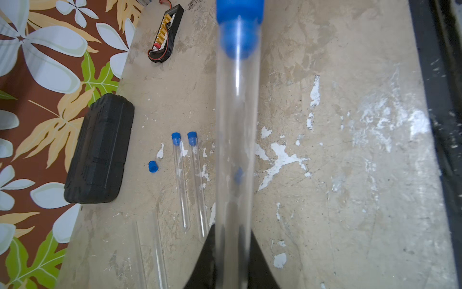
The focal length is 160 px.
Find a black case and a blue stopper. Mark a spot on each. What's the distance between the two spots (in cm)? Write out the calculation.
Black case: at (93, 181), depth ≈ 33.6 cm
Blue stopper: at (153, 166), depth ≈ 32.1 cm
Gap in the image plane ≈ 13.4 cm
Depth gap = 33.6 - 32.1 = 1.5 cm
Straight-line distance = sqrt(gap in the image plane^2 + depth gap^2) = sqrt(13.4^2 + 1.5^2) = 13.5 cm
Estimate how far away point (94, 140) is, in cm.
36.5
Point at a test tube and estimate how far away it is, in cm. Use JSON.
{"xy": [175, 135], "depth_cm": 30.7}
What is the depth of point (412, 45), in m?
0.17
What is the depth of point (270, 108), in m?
0.23
